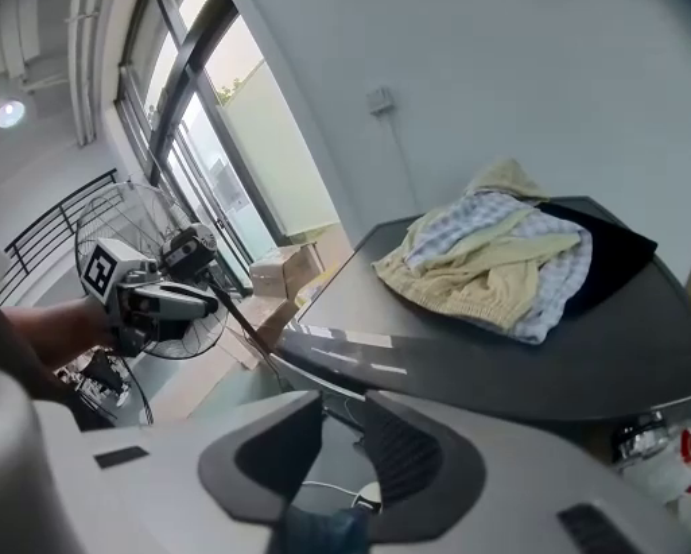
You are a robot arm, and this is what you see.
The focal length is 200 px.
what depth is the spot at x=190, y=370 at
[millimeters]
=> ~1906 mm
what depth is the spot at x=481, y=173 at
[millimeters]
=> ~336 mm
what depth is the spot at x=202, y=401 at
[millimeters]
=> ~1423 mm
what depth is the spot at x=226, y=205 at
[millimeters]
=> ~1948 mm
